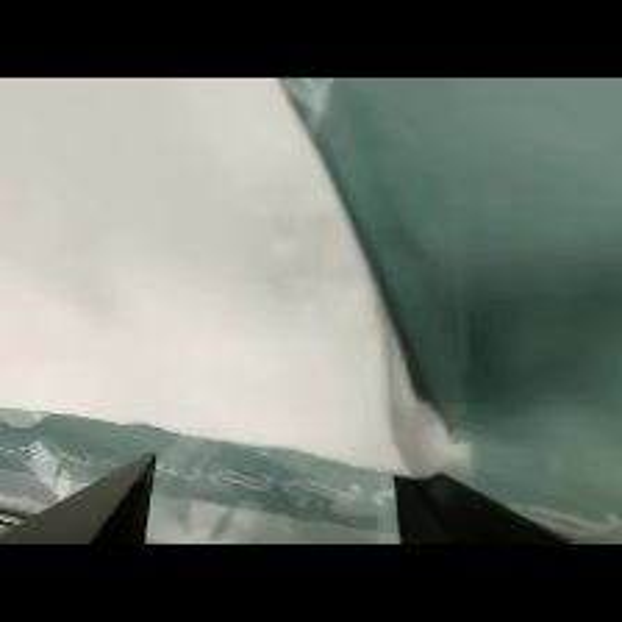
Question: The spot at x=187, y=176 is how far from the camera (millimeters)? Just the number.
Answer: 151

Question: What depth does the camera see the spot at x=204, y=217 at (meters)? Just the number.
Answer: 0.158

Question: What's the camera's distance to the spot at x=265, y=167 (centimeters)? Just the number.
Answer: 13.9

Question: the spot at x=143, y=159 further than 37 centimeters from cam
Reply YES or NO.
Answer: NO

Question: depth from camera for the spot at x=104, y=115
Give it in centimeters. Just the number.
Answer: 14.8

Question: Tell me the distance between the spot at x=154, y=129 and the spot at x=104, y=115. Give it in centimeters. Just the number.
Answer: 1.4

